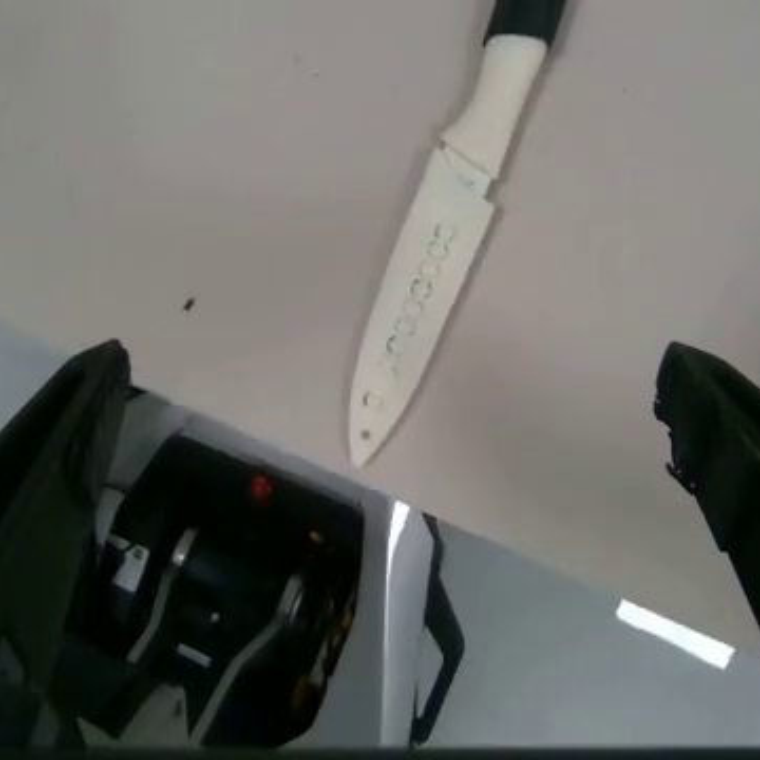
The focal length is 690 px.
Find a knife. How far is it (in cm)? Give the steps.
Position in the image: (448, 218)
Endpoints: (410, 212), (480, 241)
Size in pixels = sqrt((480 - 410)^2 + (241 - 212)^2) = 76 px
True size ≈ 2.6 cm
Distance = focal length * true size / size in pixels = 690 * 2.6 / 76 = 23.6 cm
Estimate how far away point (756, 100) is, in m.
0.224
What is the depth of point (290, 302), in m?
0.251
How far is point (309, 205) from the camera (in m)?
0.249
